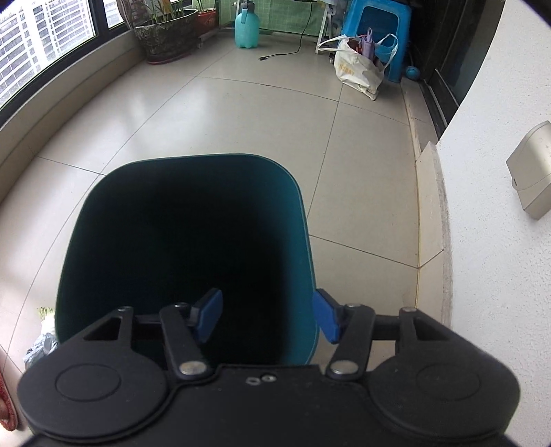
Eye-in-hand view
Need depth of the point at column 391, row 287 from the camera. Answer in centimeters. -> 48.1 centimeters.
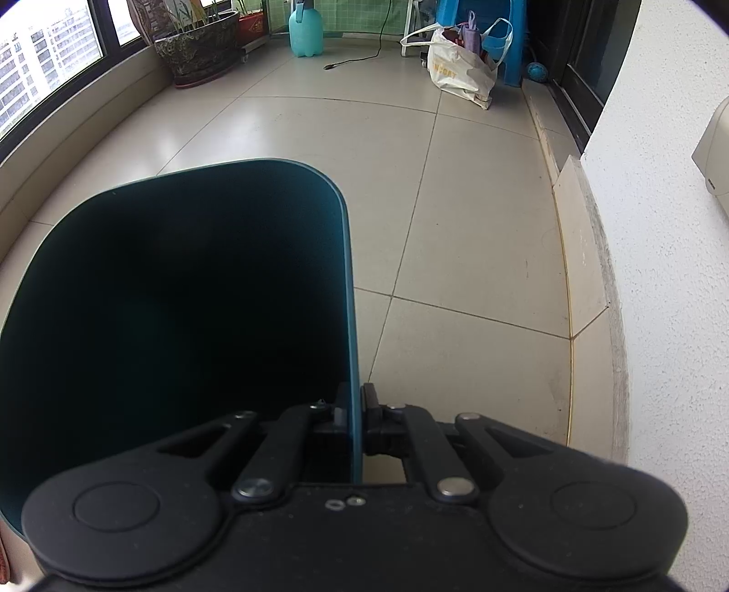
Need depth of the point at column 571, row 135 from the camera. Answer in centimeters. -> 64.2 centimeters.
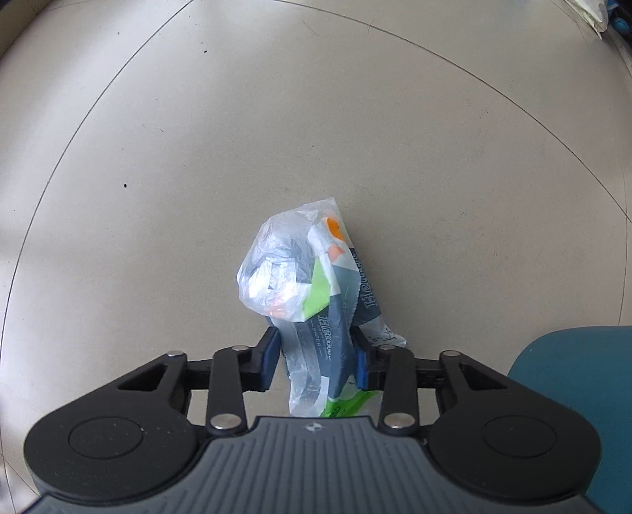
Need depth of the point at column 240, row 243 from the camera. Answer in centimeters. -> 17.6 centimeters.
